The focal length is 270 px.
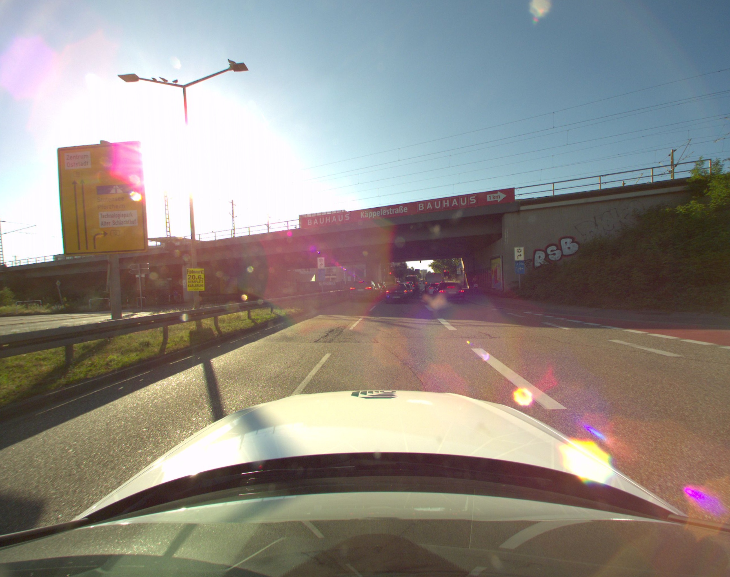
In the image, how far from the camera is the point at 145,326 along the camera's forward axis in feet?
19.2

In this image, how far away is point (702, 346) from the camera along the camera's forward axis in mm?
5496

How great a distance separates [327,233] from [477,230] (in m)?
13.0

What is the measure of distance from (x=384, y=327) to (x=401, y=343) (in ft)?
7.89

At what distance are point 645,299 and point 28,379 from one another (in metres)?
17.8

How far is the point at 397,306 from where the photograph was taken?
16.9 meters

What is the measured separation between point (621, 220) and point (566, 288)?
8092 mm

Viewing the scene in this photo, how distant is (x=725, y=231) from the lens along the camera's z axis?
10.4 meters

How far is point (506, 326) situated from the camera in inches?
349

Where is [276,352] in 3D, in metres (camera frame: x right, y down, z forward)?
(-2.09, 1.46, 6.14)

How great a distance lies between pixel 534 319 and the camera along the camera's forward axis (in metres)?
10.2

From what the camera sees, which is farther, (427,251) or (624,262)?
(427,251)

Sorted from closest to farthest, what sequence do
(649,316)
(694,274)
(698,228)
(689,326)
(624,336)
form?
(624,336), (689,326), (649,316), (694,274), (698,228)

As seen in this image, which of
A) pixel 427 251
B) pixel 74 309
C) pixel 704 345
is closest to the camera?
pixel 704 345

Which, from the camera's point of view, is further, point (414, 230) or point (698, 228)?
point (414, 230)

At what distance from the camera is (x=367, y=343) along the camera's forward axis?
6.90 meters

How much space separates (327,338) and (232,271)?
39.0m

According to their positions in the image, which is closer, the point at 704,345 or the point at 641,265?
the point at 704,345

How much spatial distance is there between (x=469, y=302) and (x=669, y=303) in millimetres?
9807

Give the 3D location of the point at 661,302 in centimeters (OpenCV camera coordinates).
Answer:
(1127, 58, 1055)

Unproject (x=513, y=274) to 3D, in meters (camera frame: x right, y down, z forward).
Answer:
(10.41, -0.90, 19.85)

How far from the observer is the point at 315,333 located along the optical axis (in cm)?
822

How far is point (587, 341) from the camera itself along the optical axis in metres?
6.40
